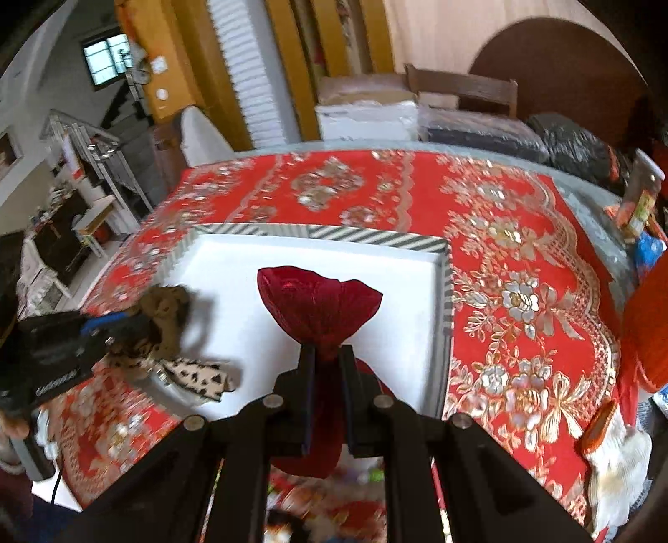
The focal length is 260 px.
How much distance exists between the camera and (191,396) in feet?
0.619

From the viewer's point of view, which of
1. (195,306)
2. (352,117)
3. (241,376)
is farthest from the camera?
(352,117)

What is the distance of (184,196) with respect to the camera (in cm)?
51.0

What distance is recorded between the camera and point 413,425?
0.205ft

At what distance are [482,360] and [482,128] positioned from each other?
0.563 m

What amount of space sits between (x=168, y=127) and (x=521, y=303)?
4.752ft

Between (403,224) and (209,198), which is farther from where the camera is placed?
(209,198)

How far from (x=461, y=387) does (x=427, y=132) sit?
21.30 inches

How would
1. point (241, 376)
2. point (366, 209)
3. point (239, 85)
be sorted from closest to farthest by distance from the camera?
point (241, 376)
point (366, 209)
point (239, 85)

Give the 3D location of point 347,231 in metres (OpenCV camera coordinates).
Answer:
(0.026, -0.057, 0.260)

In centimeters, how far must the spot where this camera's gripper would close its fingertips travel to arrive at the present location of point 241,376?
12.1

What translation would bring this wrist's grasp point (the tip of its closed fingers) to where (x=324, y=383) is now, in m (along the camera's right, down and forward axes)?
(0.000, 0.008, -0.017)

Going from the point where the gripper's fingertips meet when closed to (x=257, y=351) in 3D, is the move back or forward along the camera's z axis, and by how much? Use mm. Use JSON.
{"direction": "forward", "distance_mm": 98}

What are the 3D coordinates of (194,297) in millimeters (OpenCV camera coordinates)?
(-158, 14, 287)

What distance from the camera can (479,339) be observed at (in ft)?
0.636

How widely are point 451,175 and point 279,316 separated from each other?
390mm

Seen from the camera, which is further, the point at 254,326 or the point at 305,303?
the point at 254,326

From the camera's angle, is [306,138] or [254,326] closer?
[254,326]

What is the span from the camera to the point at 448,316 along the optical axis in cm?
18.2

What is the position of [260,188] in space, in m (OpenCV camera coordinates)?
(-0.113, -0.178, 0.436)

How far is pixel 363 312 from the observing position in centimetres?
13.6

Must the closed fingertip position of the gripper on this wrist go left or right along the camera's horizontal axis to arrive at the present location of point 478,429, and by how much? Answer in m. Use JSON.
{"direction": "right", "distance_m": 0.046}

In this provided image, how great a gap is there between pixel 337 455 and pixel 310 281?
9.0 cm

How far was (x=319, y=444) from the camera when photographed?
3.77 inches

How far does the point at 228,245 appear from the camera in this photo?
1.093 ft

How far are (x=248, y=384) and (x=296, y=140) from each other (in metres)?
1.230

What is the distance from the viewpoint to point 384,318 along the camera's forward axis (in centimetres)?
22.5
